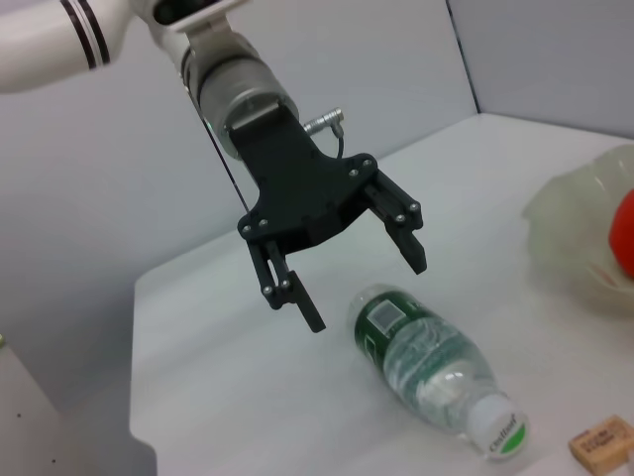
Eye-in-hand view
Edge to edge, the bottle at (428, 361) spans 0.059 m.
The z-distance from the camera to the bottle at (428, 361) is 0.379 m.
